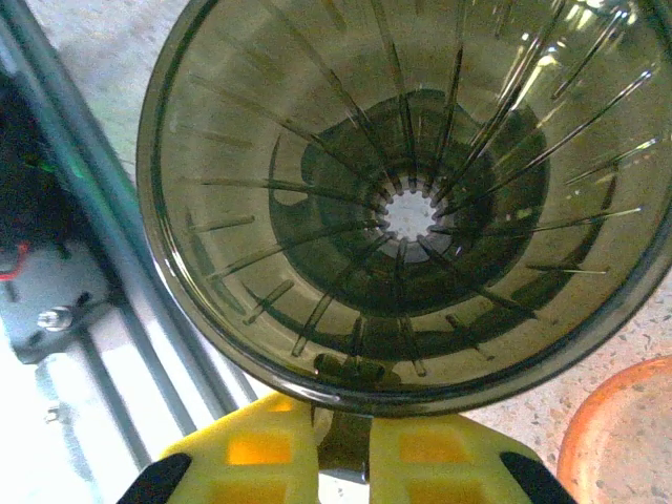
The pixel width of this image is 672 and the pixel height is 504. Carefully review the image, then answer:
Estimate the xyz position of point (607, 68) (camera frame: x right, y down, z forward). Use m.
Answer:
(0.061, -0.043, 0.092)

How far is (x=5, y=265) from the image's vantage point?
9.32 inches

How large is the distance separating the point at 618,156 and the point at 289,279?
87 millimetres

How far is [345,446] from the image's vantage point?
0.079 m

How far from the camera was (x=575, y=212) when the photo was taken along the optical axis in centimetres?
10.2

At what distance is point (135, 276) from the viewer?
22.7 cm

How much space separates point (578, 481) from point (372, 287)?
115 millimetres

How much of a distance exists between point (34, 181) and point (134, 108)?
0.071m

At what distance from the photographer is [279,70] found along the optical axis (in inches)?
4.47

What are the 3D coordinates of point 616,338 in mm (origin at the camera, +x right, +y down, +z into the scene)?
(115, 34, 167)

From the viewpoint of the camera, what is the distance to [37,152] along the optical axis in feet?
0.819

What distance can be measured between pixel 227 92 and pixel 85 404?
19.6cm

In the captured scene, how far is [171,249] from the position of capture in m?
0.085

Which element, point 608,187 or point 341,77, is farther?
point 341,77

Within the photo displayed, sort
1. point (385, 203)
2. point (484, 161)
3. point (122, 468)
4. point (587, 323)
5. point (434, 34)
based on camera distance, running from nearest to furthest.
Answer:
point (587, 323)
point (434, 34)
point (484, 161)
point (385, 203)
point (122, 468)

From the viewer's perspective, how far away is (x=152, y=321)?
22.0cm

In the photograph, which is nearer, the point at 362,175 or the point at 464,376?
the point at 464,376

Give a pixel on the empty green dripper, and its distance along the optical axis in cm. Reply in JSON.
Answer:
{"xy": [410, 210], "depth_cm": 18.5}
